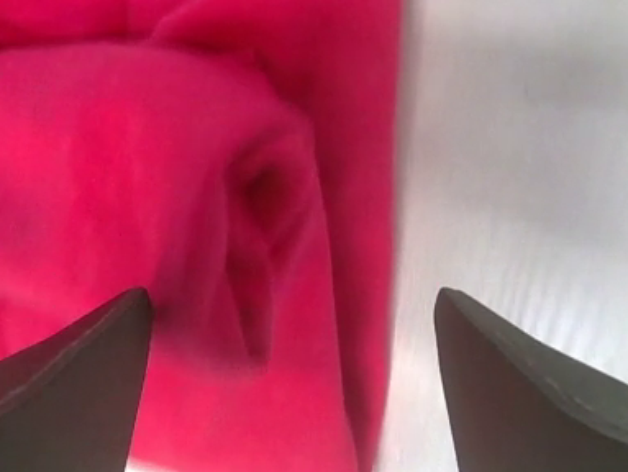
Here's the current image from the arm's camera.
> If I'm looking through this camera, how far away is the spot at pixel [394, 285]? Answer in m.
0.225 metres or so.
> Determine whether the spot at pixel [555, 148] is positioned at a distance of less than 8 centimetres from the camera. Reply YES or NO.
NO
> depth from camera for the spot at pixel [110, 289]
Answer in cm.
16.7 centimetres or so.
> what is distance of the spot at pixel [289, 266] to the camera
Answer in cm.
18.1 centimetres, roughly.
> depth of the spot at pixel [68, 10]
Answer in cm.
It's roughly 22.5 centimetres from the lens.
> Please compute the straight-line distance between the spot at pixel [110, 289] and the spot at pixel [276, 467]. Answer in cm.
Approximately 9.2 centimetres.
